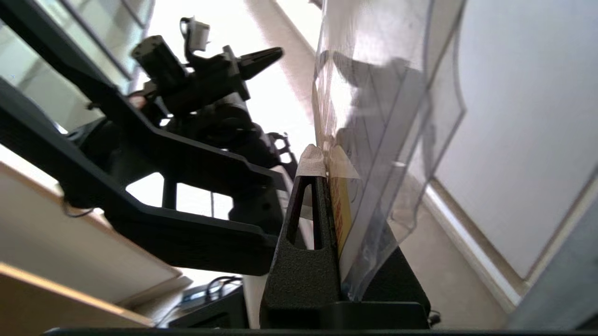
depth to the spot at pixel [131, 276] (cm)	115.5
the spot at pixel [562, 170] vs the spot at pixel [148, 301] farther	spot at pixel [148, 301]
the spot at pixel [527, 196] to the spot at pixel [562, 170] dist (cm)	16.2
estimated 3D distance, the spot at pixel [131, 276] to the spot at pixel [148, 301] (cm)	20.3
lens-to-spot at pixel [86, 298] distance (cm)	101.9
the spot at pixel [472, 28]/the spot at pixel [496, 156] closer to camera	spot at pixel [472, 28]
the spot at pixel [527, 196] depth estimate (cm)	74.9
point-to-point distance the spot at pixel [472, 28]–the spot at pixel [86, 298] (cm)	139.2
